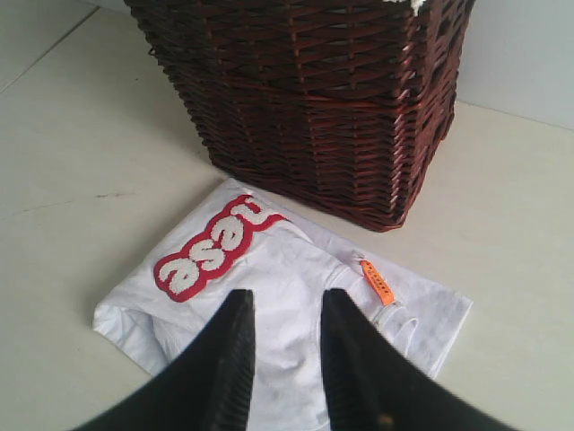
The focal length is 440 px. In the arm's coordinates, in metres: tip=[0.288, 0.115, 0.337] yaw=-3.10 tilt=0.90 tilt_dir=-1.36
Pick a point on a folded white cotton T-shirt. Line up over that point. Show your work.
Folded white cotton T-shirt: at (279, 259)
Where the gripper would land: (352, 421)
Gap right in the image ~ -0.072 m
Gap up in the image ~ 0.163 m
Image right, in the arm's axes = (cos(yaw), sin(yaw)) = (cos(-3.10), sin(-3.10)) = (-0.999, -0.042)
Image up, in the arm's axes = (-sin(yaw), cos(yaw)) = (0.042, -0.999)
Move = gap right * image right + gap up * image up = -0.072 * (-0.999, -0.042) + 0.163 * (0.042, -0.999) = (0.079, -0.160) m
Goal = tip + move = (0.288, 0.115) + (0.079, -0.160) = (0.367, -0.045) m
Distance to move = sqrt(0.079**2 + (-0.160)**2) = 0.178 m
Lined up already (within 0.02 m)? 0.178 >= 0.02, so no
